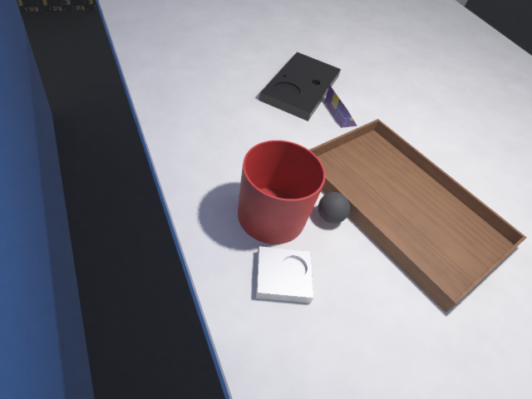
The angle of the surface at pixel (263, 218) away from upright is 2 degrees.
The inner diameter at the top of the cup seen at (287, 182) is 9.4cm.
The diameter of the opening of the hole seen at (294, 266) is 3.1cm.
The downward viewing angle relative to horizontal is 49 degrees.
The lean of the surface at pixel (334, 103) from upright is 0 degrees.
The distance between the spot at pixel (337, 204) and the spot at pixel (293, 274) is 11.0cm.
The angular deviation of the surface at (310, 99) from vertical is 90 degrees.
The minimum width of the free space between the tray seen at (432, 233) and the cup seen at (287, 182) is 4.7cm.
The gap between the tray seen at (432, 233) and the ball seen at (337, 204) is 0.4cm.
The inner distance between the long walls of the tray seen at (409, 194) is 17.1cm.
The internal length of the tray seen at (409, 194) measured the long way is 27.8cm.
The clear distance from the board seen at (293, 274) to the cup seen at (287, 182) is 1.3cm.
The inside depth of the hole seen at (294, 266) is 0.6cm.
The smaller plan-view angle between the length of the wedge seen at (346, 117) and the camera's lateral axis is 71 degrees.
